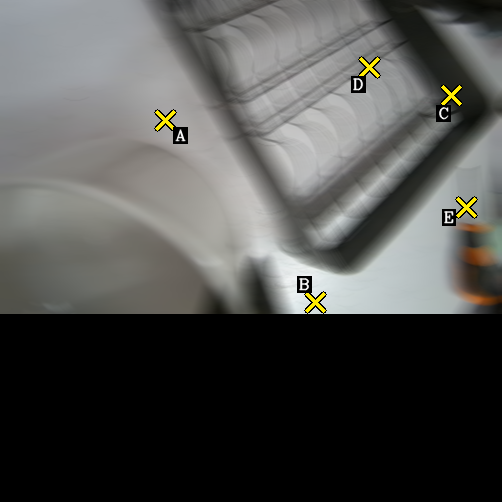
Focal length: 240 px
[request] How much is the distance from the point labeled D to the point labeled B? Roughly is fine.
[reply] 27 centimetres
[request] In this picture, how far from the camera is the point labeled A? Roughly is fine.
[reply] 24 centimetres
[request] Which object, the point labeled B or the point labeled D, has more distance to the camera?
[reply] The point labeled D
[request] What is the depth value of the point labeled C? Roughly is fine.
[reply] 32 centimetres
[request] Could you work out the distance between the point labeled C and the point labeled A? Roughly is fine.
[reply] 36 centimetres
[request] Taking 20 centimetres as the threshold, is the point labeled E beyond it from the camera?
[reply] Yes
